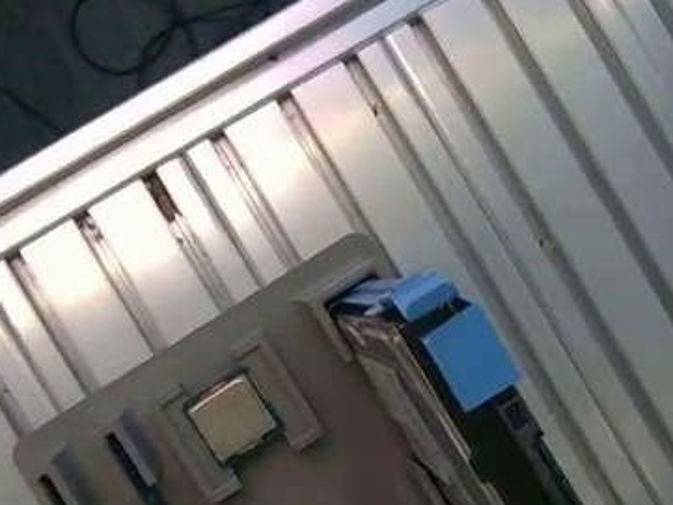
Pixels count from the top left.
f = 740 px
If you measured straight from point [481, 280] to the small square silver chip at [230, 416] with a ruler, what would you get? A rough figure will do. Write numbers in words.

fifteen centimetres

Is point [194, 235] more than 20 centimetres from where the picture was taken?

yep

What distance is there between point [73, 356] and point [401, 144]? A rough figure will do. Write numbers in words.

twenty centimetres

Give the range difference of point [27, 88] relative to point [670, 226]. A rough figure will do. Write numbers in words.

seventy-seven centimetres

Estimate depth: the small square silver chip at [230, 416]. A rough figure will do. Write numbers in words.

thirty-five centimetres

